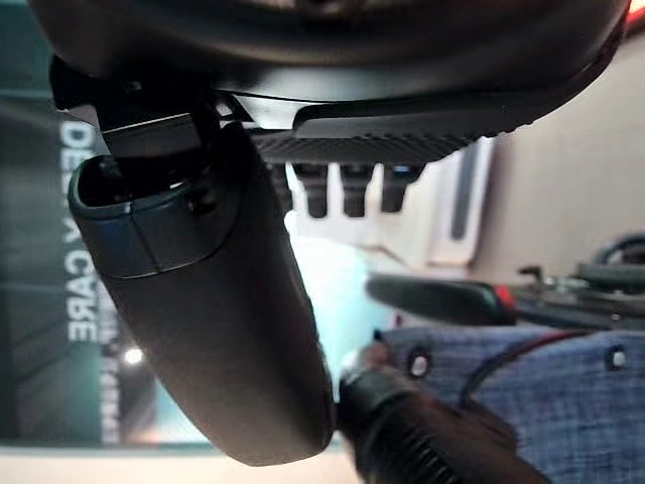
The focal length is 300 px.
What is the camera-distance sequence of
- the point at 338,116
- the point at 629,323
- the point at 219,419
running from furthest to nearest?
the point at 629,323 → the point at 219,419 → the point at 338,116

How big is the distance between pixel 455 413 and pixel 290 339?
6.0cm

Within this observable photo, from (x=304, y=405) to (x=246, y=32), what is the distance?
0.280 ft

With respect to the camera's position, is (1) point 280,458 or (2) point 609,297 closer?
(1) point 280,458

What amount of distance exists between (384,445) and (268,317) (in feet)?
0.192

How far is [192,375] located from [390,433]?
61 millimetres

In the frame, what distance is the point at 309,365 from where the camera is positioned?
82mm

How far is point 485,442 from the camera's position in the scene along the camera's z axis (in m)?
0.089

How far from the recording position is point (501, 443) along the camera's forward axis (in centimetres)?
9.2

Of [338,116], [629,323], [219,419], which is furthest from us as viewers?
[629,323]

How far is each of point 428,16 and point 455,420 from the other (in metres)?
0.099

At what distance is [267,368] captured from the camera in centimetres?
7.3

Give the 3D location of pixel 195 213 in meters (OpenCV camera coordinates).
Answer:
(-0.023, -0.007, 0.056)

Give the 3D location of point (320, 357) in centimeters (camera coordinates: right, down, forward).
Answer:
(0.0, 3.1, 9.0)

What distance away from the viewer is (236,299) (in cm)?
6.4

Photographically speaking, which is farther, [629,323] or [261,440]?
[629,323]

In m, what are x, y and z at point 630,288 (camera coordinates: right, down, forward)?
(0.280, 0.033, 0.274)

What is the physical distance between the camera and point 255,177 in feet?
0.213

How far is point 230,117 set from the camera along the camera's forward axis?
0.062 m

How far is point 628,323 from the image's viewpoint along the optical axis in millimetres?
235

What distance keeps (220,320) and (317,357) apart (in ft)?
0.110

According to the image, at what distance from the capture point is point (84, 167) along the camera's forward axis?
0.194 feet

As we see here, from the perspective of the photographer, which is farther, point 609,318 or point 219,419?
point 609,318
